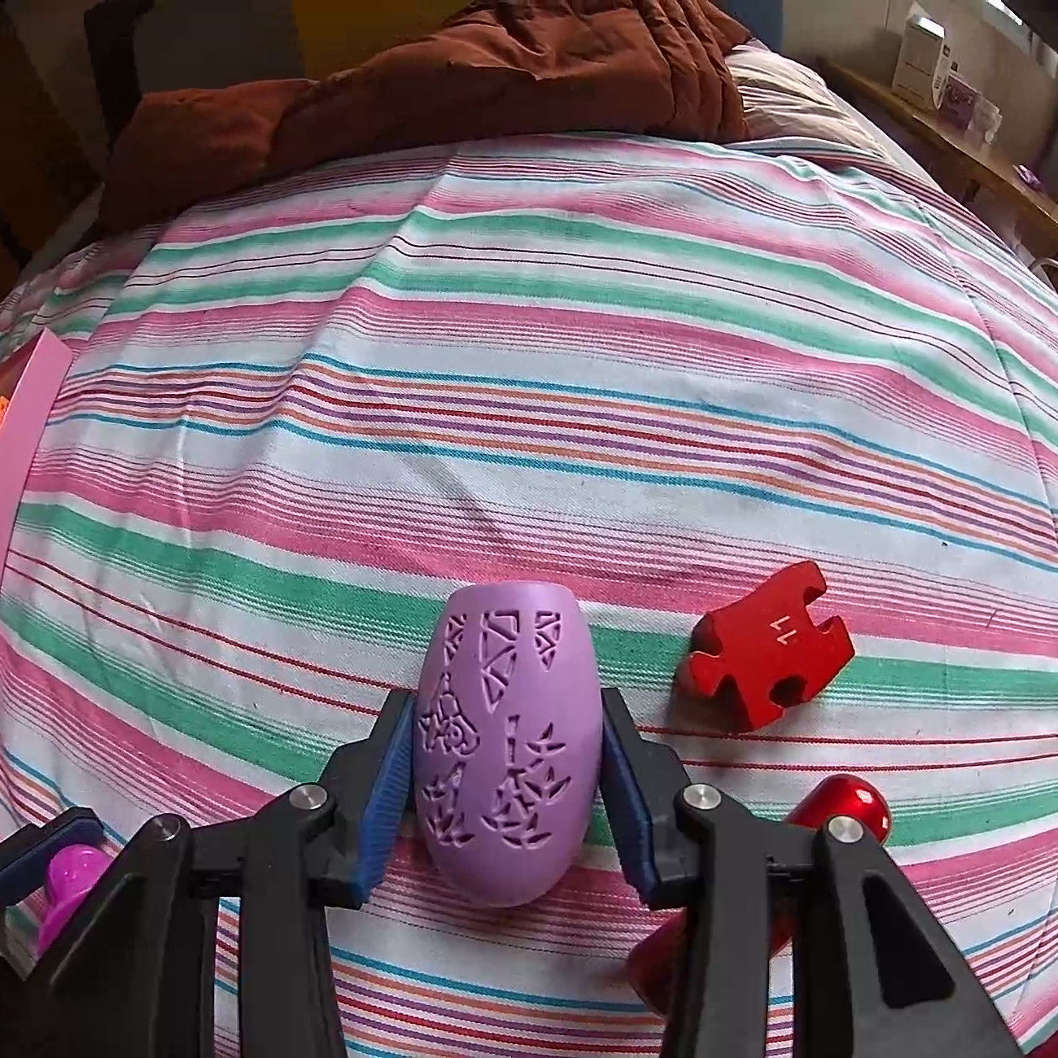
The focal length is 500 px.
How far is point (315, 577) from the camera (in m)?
0.137
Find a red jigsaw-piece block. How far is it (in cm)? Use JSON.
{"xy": [771, 652], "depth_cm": 10.6}
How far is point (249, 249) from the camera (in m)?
0.205
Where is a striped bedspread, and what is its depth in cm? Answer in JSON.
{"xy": [596, 367], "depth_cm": 15.7}
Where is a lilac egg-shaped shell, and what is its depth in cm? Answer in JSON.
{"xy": [510, 749], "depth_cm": 9.3}
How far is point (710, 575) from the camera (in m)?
0.129
